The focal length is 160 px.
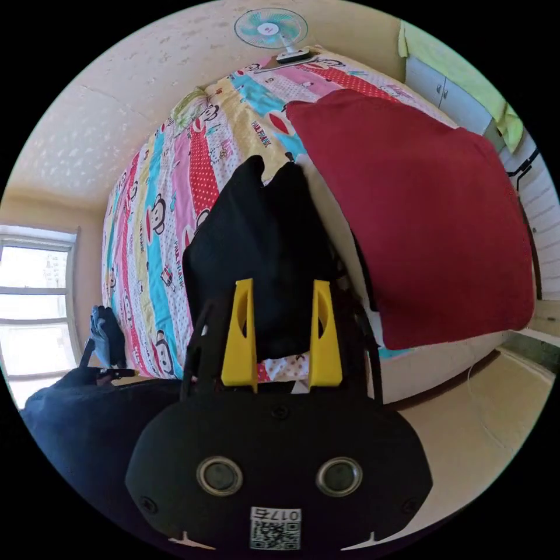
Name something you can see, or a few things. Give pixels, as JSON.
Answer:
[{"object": "shorts", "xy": [101, 341]}]

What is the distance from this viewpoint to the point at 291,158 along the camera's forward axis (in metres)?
0.29
